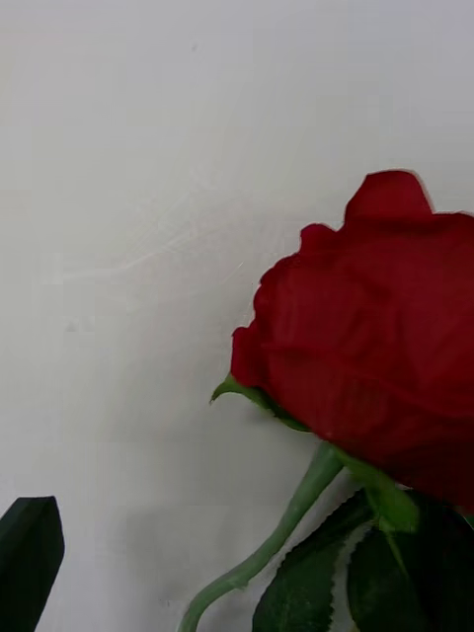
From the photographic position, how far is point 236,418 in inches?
5.75

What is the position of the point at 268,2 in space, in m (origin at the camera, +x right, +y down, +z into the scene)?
(0.014, -0.135, 0.164)

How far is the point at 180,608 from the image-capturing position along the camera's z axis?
138 mm

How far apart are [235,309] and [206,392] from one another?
3.4 centimetres

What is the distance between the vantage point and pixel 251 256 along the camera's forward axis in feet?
0.504

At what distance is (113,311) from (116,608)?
10.9 centimetres

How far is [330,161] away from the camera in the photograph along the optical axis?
0.151 m

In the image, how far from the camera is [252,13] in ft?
0.540

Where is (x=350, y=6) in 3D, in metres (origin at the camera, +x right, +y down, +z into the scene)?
(0.048, -0.130, 0.160)

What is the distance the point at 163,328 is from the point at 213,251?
37mm

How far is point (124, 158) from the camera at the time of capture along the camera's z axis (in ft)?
0.544

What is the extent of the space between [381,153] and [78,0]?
154mm

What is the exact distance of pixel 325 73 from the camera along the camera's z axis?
157 millimetres

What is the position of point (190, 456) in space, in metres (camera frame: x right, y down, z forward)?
(-0.017, 0.053, 0.146)

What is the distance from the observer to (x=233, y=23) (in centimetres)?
16.5

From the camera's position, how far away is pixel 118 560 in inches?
5.60

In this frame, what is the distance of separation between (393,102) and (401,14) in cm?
4.0

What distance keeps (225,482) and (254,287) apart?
0.243 feet
